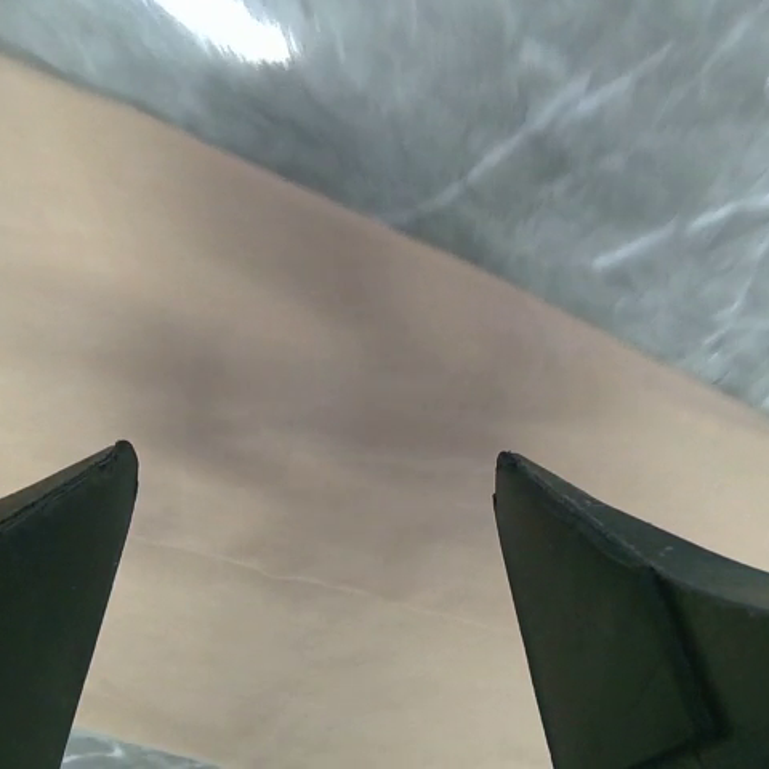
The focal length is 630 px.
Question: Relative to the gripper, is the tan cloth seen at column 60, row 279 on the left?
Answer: Yes

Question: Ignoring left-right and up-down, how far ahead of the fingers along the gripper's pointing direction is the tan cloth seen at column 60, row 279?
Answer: Approx. 4.9 centimetres

